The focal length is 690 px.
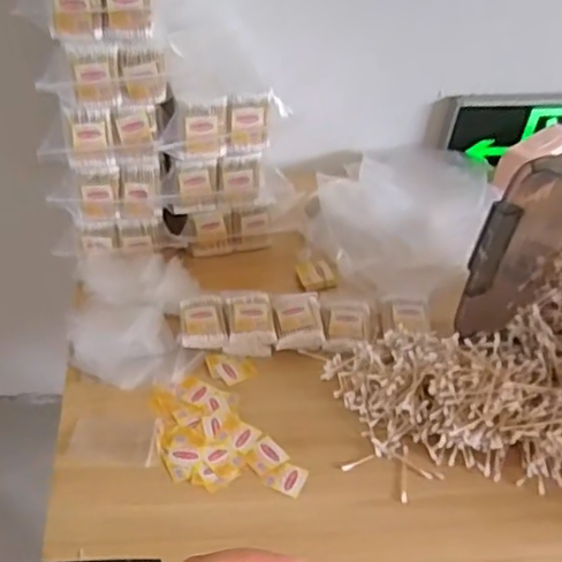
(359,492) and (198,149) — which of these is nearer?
(359,492)

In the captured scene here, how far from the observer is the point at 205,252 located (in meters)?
1.01

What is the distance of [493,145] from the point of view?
1.19m

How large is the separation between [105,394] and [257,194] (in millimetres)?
344

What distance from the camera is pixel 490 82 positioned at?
123.7 centimetres

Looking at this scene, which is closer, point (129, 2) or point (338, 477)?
point (338, 477)

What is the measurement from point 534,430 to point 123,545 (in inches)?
17.40

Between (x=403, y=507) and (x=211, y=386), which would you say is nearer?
(x=403, y=507)

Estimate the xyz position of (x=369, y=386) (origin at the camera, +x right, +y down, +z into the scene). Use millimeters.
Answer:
(98, 123, 797)

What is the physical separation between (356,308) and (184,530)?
1.206 feet

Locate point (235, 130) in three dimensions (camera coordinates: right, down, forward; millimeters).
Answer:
(-61, -176, 903)

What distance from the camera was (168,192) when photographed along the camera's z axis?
938 mm

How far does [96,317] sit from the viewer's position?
847 millimetres

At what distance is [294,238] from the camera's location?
102.0cm

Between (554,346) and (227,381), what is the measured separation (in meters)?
0.36

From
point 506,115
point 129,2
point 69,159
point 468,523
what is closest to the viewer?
point 468,523

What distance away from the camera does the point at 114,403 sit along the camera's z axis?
2.543 feet

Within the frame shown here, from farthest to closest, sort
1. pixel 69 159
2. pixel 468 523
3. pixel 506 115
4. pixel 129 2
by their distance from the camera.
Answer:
pixel 506 115 > pixel 69 159 > pixel 129 2 > pixel 468 523

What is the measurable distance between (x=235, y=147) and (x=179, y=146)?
7.1 cm

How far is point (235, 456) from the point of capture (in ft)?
2.41

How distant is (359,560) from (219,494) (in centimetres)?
15.7

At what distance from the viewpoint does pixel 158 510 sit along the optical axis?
0.68 metres

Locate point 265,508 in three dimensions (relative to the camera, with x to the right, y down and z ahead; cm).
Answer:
(-1.5, 23.5, 69.0)
